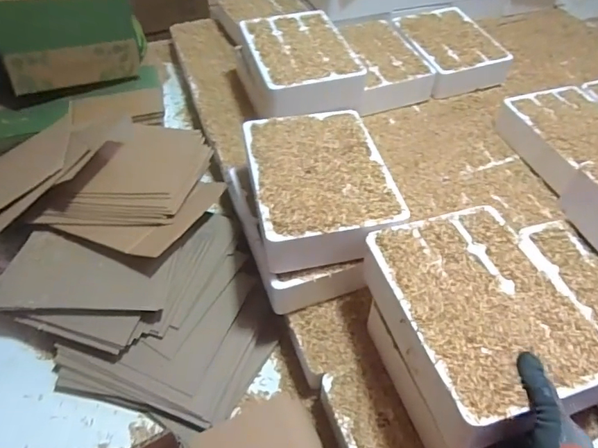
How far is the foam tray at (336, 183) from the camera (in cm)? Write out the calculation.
Endpoints: (315, 113), (344, 263)
Real size ≈ 21.9 cm
Size in pixels = √((344 − 315)² + (263 − 113)²) = 153 px
Focal length ≈ 450 px
Depth = focal length × real size ÷ size in pixels = 450 × 21.9 ÷ 153 = 64.4 cm
